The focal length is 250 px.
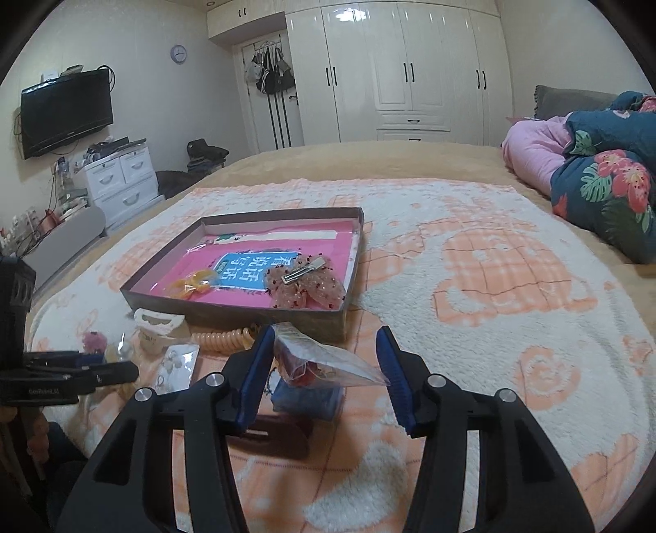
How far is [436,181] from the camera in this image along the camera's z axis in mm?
582

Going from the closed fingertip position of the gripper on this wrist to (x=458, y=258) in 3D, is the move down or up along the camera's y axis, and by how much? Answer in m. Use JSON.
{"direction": "up", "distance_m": 0.051}

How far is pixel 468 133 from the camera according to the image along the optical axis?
80.46 inches

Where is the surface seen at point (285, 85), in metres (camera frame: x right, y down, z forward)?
(-0.506, -2.315, 2.507)

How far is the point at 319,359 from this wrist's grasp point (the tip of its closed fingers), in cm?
1.7

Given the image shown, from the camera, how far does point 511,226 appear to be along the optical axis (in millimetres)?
340

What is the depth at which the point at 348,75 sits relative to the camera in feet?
6.564

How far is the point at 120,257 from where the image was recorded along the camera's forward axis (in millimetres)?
429

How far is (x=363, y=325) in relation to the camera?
224 millimetres

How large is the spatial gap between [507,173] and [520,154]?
16.5cm

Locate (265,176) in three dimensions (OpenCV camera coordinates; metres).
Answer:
(-0.210, -0.329, 0.830)

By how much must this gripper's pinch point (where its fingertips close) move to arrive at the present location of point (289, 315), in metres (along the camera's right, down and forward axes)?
(-0.031, 0.001, 0.073)

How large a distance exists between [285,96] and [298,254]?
127.11 inches

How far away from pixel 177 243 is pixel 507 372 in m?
0.472

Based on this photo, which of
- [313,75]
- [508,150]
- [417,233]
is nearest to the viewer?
[417,233]

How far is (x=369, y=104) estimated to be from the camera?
7.055 ft

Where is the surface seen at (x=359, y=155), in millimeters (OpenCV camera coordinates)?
(150, -499, 1016)

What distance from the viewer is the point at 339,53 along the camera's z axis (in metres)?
1.859

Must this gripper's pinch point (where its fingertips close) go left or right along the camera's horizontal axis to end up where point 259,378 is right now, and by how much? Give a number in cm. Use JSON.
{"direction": "left", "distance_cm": 2.5}

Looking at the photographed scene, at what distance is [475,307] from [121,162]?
1822mm

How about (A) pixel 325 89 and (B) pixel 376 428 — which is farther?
(A) pixel 325 89

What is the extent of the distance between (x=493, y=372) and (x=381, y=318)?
0.374ft

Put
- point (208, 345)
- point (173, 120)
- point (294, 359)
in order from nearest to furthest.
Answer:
point (294, 359)
point (208, 345)
point (173, 120)

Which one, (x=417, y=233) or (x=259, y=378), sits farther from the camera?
(x=417, y=233)

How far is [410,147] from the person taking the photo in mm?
1196

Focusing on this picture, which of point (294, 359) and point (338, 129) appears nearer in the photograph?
point (294, 359)

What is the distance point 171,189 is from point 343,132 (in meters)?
1.794
